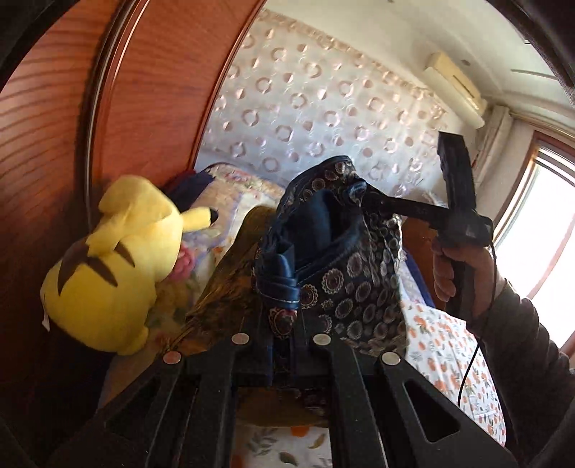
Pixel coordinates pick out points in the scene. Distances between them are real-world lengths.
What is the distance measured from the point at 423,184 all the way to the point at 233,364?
2.397 m

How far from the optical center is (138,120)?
1.364 ft

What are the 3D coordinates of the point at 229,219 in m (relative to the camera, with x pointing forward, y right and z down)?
(0.749, -0.182, -0.077)

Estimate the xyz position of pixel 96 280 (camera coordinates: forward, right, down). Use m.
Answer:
(0.236, -0.272, 0.057)

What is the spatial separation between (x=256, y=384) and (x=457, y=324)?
24.65 inches

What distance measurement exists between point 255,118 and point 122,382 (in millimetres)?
1891

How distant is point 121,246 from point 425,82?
2389 mm

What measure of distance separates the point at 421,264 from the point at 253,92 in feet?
6.872

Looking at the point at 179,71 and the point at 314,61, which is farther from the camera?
the point at 314,61

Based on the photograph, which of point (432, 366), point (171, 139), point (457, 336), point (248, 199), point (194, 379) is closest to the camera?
point (194, 379)

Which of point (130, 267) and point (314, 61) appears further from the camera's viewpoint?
point (314, 61)

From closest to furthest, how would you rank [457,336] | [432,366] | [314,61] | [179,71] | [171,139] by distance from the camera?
[432,366]
[457,336]
[179,71]
[171,139]
[314,61]

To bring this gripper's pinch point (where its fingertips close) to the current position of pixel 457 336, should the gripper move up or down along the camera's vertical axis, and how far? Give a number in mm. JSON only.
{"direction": "down", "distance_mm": 196}

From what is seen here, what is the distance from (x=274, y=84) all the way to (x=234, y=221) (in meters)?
1.415

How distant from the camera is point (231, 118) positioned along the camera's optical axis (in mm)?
1645

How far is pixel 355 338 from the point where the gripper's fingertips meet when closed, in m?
0.060

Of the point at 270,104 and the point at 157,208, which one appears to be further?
the point at 270,104

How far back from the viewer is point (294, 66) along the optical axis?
1.393 m

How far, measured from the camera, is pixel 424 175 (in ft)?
5.984

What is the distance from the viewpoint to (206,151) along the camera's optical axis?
179.8 cm

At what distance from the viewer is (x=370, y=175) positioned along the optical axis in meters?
1.886

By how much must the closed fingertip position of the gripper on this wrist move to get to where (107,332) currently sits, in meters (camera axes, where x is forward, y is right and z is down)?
(0.122, -0.284, 0.113)

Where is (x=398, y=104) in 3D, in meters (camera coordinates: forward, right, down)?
(1.504, 1.032, -1.217)

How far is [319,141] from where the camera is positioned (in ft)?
5.762

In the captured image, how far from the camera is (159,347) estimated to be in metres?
0.336

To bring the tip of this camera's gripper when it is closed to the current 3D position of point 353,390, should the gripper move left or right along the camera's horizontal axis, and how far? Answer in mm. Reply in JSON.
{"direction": "right", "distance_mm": 20}

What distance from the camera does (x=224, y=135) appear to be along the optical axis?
1727mm
